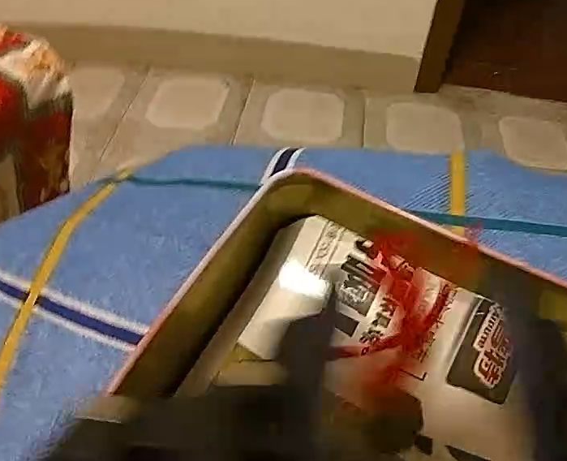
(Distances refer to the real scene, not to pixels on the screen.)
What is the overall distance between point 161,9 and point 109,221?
111.9 cm

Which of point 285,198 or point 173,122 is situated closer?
point 285,198

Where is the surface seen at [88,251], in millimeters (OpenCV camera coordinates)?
(-79, 10, 190)

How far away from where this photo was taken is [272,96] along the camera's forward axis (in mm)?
1224

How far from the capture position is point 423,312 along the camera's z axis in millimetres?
170

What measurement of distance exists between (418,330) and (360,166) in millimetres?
84

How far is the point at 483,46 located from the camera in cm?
139.9

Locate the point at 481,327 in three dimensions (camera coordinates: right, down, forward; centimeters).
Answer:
(6.8, 3.6, 16.5)

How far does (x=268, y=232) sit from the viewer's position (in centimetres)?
17.6

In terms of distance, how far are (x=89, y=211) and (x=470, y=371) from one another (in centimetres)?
16.3

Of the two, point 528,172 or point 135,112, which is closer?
point 528,172

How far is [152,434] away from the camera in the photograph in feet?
0.26

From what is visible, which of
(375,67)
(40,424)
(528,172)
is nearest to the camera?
(40,424)

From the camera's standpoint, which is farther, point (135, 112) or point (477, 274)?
point (135, 112)

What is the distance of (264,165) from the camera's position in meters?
0.23

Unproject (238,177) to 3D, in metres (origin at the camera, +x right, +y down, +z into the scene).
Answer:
(-0.020, -0.023, 0.221)

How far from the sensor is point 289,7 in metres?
1.11

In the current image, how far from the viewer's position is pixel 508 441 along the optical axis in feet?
0.48

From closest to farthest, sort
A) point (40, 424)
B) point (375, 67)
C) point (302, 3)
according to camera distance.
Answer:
1. point (40, 424)
2. point (302, 3)
3. point (375, 67)

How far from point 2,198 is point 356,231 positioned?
0.28 metres

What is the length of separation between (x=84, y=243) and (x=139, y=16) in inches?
45.66

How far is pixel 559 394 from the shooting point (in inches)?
2.60

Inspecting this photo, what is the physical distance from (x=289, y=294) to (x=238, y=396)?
0.09 metres
